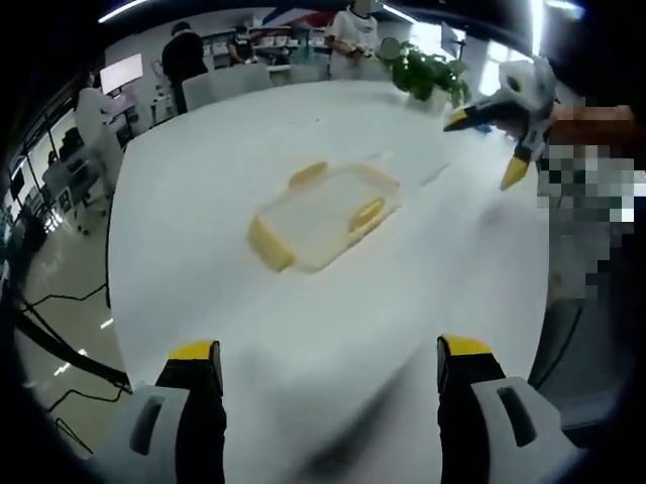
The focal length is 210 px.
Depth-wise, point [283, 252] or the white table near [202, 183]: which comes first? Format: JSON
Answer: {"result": "point [283, 252]"}
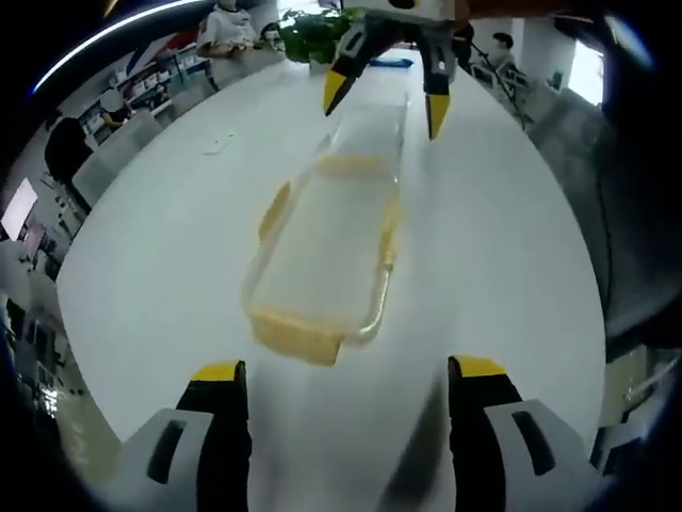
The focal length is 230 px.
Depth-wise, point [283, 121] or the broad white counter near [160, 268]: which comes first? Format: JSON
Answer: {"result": "broad white counter near [160, 268]"}
